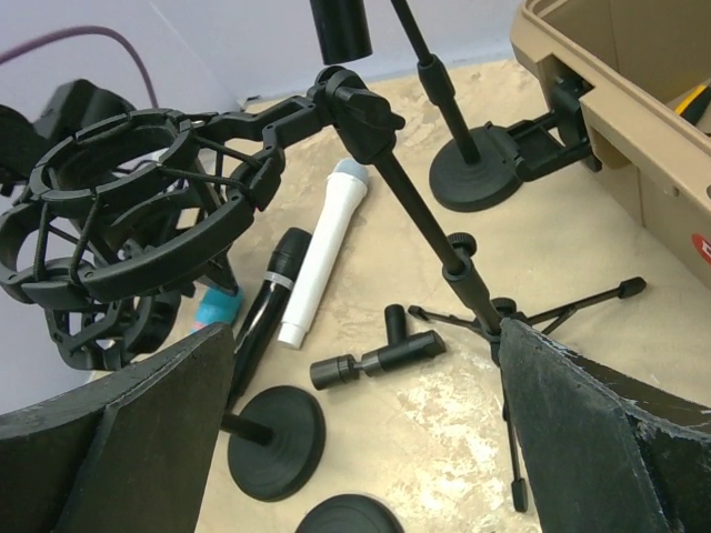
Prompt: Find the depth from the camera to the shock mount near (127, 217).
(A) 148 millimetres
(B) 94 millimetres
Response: (A) 148 millimetres

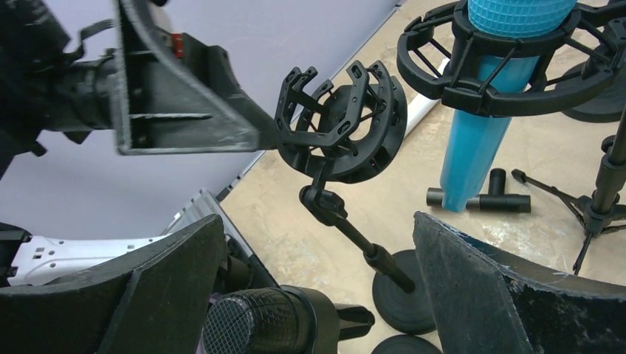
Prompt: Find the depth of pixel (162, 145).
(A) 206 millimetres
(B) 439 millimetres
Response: (A) 206 millimetres

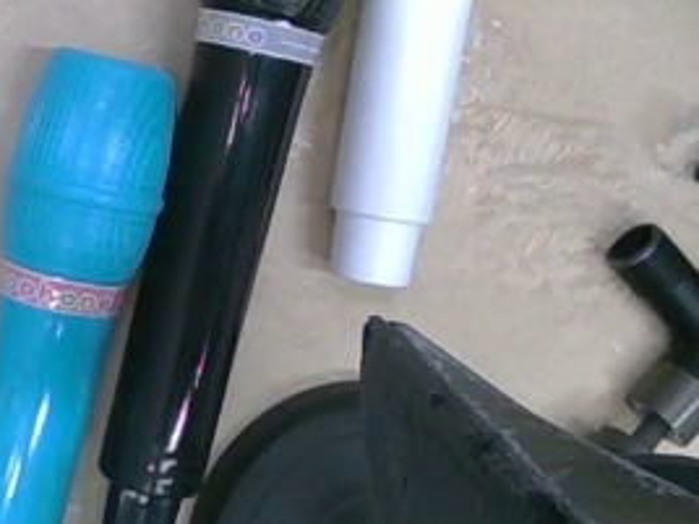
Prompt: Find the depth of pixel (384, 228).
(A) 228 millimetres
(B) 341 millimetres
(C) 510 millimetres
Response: (B) 341 millimetres

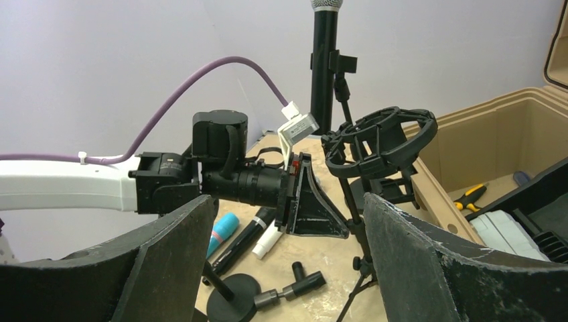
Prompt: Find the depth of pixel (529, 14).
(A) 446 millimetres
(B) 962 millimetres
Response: (A) 446 millimetres

